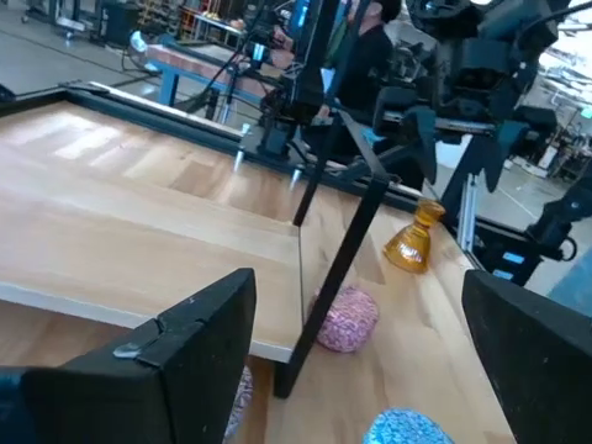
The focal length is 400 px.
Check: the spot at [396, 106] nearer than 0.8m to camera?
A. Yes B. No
A.
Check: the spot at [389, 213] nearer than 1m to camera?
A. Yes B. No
A.
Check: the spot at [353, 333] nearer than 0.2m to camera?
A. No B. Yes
A.
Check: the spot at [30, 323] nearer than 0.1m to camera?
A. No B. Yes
A.
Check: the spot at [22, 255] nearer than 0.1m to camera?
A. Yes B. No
B.
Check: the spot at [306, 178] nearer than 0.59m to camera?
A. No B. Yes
A.
